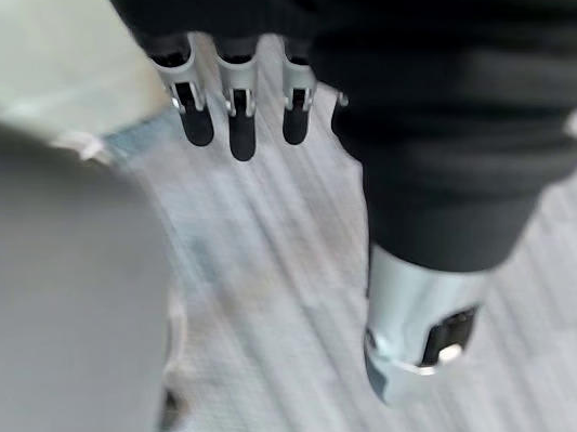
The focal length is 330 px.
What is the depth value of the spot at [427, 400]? 67.9 cm.
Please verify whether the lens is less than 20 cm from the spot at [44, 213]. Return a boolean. True
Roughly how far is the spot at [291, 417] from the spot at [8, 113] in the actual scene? 59.8 cm.
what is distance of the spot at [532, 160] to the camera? 6.0 cm.
